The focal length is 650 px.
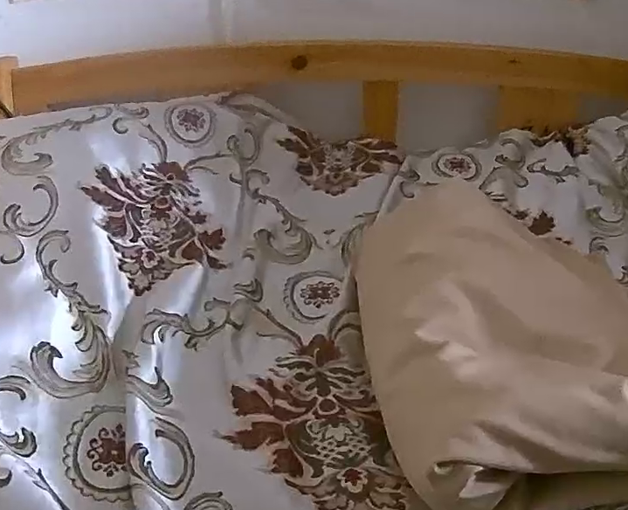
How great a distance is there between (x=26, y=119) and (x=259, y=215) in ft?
0.974

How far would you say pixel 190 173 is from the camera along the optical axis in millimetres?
699

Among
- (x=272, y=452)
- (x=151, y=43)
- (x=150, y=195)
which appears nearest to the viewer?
(x=272, y=452)

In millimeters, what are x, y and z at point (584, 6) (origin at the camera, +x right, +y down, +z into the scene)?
(393, -389, 866)

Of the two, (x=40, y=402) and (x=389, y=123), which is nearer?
(x=40, y=402)

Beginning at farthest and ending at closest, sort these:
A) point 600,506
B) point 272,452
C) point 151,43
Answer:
1. point 151,43
2. point 272,452
3. point 600,506

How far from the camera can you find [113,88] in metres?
0.804

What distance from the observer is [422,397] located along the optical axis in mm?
351

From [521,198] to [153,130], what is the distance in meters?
0.422

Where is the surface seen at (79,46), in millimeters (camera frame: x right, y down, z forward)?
(-327, -298, 832)

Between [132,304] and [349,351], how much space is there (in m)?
0.183

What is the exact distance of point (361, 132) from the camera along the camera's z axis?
864mm

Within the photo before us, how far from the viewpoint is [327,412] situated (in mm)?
436

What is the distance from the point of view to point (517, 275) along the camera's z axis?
0.446 meters

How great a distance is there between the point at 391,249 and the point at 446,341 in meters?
0.147

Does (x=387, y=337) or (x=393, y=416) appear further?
(x=387, y=337)

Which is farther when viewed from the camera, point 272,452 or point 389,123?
point 389,123

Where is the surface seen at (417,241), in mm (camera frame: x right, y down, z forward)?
(80, -11, 496)

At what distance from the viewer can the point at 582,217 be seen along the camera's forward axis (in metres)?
0.673

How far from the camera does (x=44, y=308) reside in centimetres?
47.0

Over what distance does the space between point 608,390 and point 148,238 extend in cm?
42.7

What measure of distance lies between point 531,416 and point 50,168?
0.496 m

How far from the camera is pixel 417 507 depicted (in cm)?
34.9
